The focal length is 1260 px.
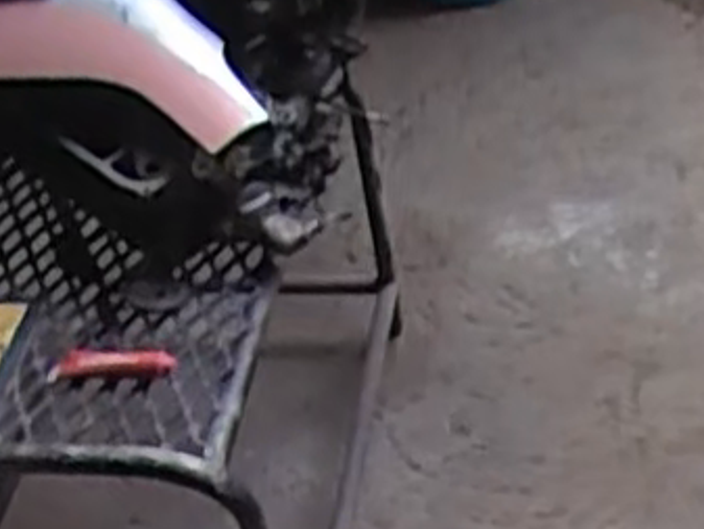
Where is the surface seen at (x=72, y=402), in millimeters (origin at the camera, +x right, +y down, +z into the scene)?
(-254, 126, 1178)

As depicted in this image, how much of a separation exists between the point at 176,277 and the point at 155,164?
12.9cm

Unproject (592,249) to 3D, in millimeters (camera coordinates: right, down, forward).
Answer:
(379, -23, 1971)

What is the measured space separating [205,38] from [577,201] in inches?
37.45

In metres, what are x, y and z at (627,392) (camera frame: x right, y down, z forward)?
(0.381, 0.177, 1.721)

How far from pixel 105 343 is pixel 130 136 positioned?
0.203 metres

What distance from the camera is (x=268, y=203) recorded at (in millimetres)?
1259

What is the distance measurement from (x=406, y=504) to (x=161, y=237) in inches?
21.25

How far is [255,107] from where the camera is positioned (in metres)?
1.210

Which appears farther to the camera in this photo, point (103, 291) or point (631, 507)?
point (631, 507)

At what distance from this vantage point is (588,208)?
2031mm

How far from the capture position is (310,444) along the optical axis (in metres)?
1.736

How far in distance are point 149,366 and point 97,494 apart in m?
0.524

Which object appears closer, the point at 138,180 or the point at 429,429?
the point at 138,180

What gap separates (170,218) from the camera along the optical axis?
1313mm

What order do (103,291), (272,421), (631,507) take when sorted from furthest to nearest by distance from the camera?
(272,421) → (631,507) → (103,291)

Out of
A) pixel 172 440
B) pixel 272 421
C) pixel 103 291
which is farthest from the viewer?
pixel 272 421

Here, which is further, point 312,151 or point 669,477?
point 669,477

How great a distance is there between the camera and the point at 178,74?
1226 millimetres

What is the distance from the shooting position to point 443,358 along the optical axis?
71.07 inches

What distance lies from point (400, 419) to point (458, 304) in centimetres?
22.3

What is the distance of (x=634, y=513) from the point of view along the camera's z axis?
1.577 meters

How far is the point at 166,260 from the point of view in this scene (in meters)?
1.324
